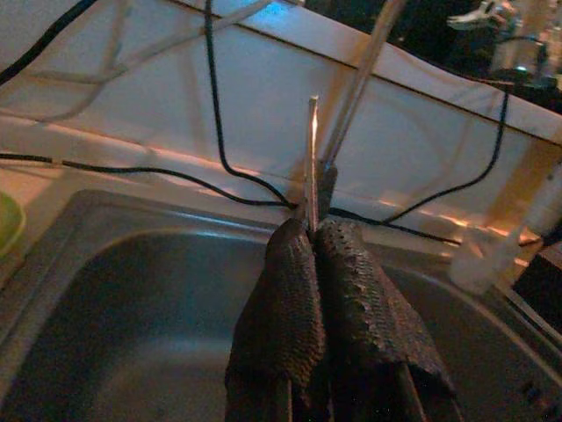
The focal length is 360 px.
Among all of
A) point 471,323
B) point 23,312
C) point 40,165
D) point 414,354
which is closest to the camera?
point 414,354

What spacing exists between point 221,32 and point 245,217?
0.671 feet

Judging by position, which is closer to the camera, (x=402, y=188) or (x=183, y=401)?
(x=183, y=401)

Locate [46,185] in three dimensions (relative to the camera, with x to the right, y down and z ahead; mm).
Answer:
(-233, -30, 352)

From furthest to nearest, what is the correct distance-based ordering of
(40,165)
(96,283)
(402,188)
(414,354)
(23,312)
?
1. (402,188)
2. (40,165)
3. (96,283)
4. (23,312)
5. (414,354)

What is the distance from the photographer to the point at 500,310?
440mm

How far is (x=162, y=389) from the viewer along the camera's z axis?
1.266 ft

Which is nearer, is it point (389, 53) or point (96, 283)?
point (96, 283)

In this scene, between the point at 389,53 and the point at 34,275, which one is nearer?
the point at 34,275

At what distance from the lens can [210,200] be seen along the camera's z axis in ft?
1.42

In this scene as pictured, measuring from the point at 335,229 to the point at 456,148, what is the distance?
48.6 cm

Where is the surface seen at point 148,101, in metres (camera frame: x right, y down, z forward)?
(-0.145, -0.125, 0.389)

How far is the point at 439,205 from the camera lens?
554 mm

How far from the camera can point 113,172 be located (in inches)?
16.06

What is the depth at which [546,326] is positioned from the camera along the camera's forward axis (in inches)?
16.87

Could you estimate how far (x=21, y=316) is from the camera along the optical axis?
224 mm

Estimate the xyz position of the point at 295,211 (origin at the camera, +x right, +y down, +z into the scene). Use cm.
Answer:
(1.9, -0.4, 47.3)

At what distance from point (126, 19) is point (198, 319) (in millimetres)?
325

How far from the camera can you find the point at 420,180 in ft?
1.71

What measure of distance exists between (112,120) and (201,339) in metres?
0.27

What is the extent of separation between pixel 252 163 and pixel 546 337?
40.5cm

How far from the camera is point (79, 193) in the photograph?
355mm

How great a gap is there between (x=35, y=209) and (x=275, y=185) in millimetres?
258
